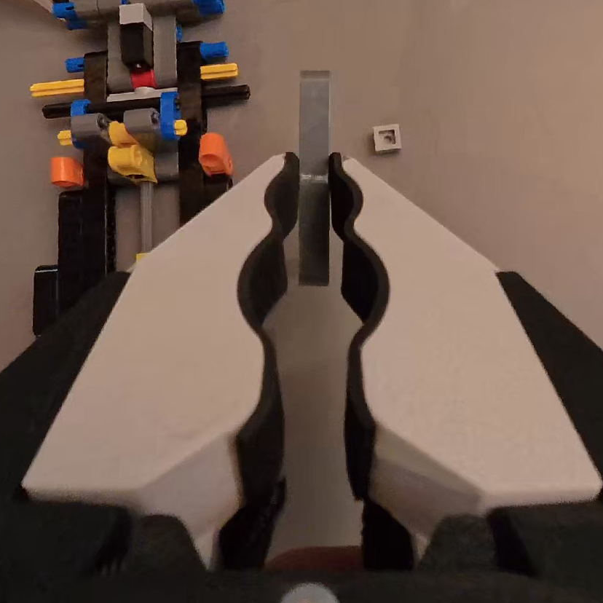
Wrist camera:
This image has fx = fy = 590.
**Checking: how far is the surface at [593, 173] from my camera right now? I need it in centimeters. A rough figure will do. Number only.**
17

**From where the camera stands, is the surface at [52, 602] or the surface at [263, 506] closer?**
surface at [52, 602]

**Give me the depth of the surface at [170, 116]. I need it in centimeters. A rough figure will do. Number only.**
17

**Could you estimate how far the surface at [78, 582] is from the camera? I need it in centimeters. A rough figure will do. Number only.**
6

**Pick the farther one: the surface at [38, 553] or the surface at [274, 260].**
surface at [274, 260]

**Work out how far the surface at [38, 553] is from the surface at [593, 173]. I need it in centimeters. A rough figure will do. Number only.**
17

